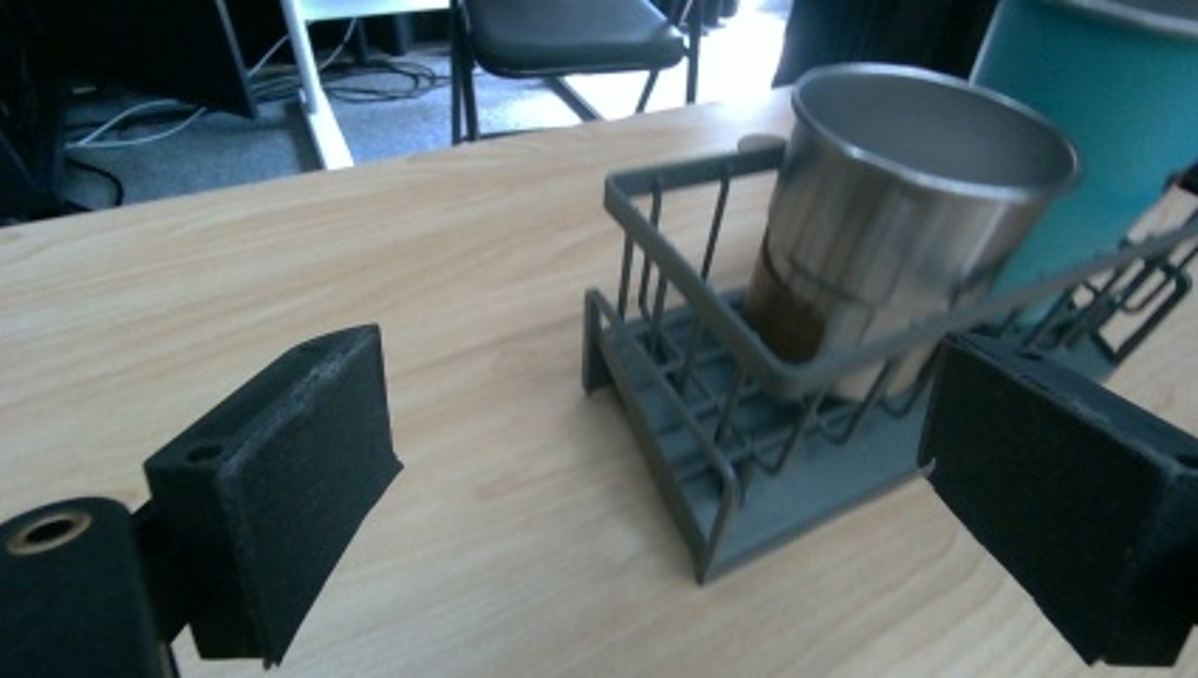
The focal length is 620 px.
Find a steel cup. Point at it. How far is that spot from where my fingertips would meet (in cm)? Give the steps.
Where the fingertips would meet: pixel (651, 380), depth ≈ 11.4 cm
Steel cup: pixel (888, 230), depth ≈ 15.6 cm
Ahead = object depth − fingertip depth = 15.6 − 11.4 = 4.2 cm
Right of the fingertips ≈ 6.4 cm
Down from the fingertips ≈ -3.5 cm
Total distance = √(ahead² + right² + down²) = √(4.2² + 6.4² + (-3.5)²) = 8.4 cm
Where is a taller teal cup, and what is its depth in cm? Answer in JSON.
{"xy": [1089, 128], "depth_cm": 18.0}
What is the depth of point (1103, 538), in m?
0.066
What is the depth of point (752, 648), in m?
0.192
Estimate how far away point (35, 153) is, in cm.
128.1
